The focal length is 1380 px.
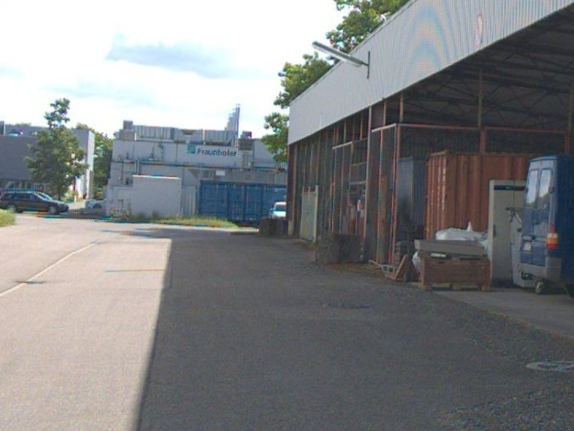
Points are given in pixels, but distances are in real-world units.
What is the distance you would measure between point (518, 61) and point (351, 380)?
1006 inches

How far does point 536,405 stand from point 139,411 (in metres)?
3.03

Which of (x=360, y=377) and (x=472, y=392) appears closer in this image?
(x=472, y=392)

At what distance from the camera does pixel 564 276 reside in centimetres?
2150

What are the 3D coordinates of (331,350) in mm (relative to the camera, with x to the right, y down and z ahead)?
(471, 1336, 14356)

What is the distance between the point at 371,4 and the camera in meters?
68.5

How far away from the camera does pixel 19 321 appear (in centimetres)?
1740

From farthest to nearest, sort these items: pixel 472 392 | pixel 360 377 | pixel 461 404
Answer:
pixel 360 377, pixel 472 392, pixel 461 404

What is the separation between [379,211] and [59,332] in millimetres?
18180

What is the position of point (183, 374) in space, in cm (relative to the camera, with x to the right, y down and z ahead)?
(-91, 134, 1225)

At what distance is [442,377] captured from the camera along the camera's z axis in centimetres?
1225

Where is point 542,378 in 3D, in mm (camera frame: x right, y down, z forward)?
(2311, 1400, 12353)

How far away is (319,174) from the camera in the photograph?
51.5 meters

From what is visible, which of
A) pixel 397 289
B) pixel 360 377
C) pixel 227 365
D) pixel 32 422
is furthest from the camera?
pixel 397 289

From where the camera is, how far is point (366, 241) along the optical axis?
35.1 m

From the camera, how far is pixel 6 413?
10.1 m

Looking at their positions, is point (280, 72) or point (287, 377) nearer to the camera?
point (287, 377)

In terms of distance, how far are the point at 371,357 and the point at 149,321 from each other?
175 inches

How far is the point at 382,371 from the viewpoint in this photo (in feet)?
41.6

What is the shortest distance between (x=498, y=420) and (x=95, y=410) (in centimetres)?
295

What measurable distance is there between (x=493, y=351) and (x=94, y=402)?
5.55 metres

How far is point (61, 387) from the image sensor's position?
11.4 meters

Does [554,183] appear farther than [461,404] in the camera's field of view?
Yes
